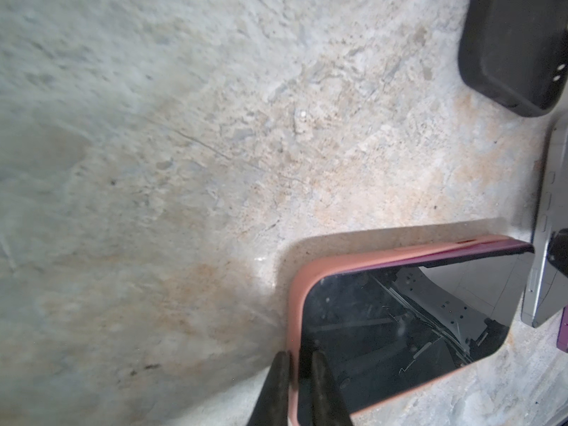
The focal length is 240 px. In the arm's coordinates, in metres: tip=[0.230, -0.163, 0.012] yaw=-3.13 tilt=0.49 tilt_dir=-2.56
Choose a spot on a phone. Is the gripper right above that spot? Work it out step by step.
Phone: at (406, 312)
Spot straight below the gripper: (291, 365)
Error right in the image ≈ 0.054 m
Error up in the image ≈ 0.010 m
Image right, in the arm's axes = (cos(yaw), sin(yaw)) = (cos(-3.13), sin(-3.13)) = (-1.000, -0.012)
Image up, in the arm's axes = (-sin(yaw), cos(yaw)) = (0.012, -1.000)
Move = error right × image right + error up × image up = 0.054 × (-1.000, -0.012) + 0.010 × (0.012, -1.000) = (-0.054, -0.011) m
New position = tip + move = (0.230, -0.163) + (-0.054, -0.011) = (0.176, -0.174) m
Length of the move = √((-0.054)² + (-0.011)²) = 0.055 m
Lined up (within 0.02 m)? 0.055 ≥ 0.02, so no
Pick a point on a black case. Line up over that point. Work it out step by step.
Black case: at (517, 43)
Spot straight below the gripper: (291, 365)
Error right in the image ≈ 0.117 m
Error up in the image ≈ 0.126 m
Image right, in the arm's axes = (cos(yaw), sin(yaw)) = (cos(-3.13), sin(-3.13)) = (-1.000, -0.012)
Image up, in the arm's axes = (-sin(yaw), cos(yaw)) = (0.012, -1.000)
Move = error right × image right + error up × image up = 0.117 × (-1.000, -0.012) + 0.126 × (0.012, -1.000) = (-0.115, -0.127) m
New position = tip + move = (0.230, -0.163) + (-0.115, -0.127) = (0.115, -0.290) m
Length of the move = √((-0.115)² + (-0.127)²) = 0.171 m
Lined up already (within 0.02 m)? 0.171 ≥ 0.02, so no
